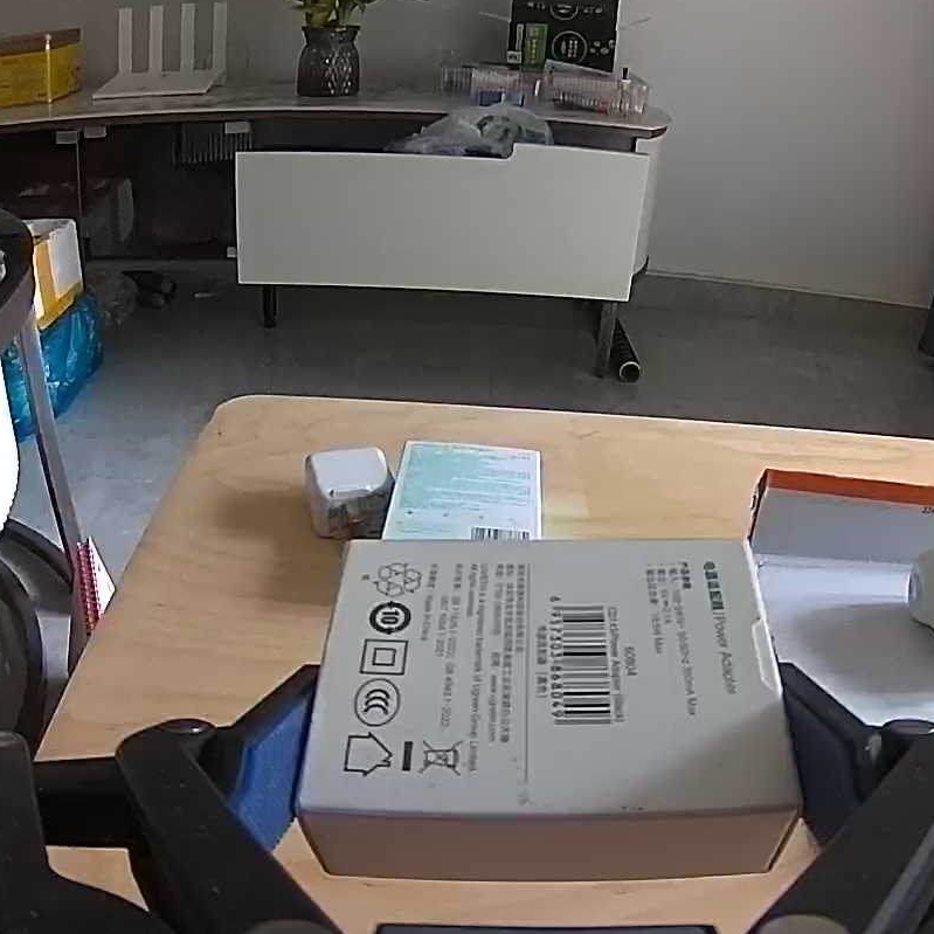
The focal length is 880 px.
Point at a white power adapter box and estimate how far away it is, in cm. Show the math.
Location: (531, 710)
Edge pixels: (315, 710), (782, 710)
Span in pixels = 782 - 315 = 467 px
True span: about 6.8 cm
Distance from the camera = focal length * true span / span in pixels = 880 * 6.8 / 467 = 12.8 cm
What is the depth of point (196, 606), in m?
0.366
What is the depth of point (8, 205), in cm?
126.3
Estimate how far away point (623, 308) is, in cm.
176.8
